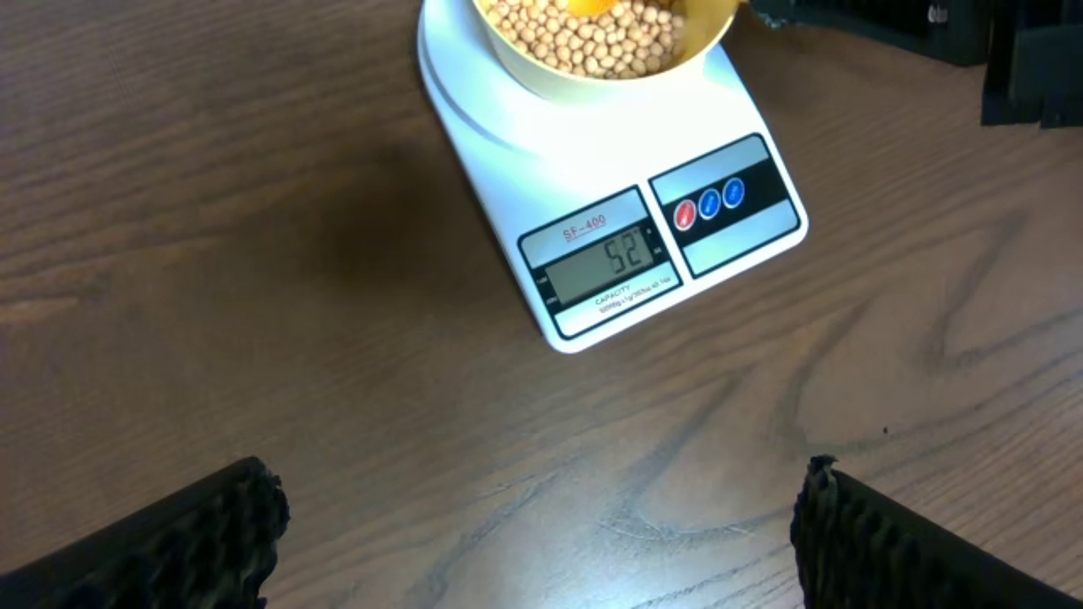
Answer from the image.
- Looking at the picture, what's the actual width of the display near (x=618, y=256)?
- 0.020 meters.
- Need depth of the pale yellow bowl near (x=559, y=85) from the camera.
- 0.225 meters.
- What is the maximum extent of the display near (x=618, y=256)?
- 0.050 meters.
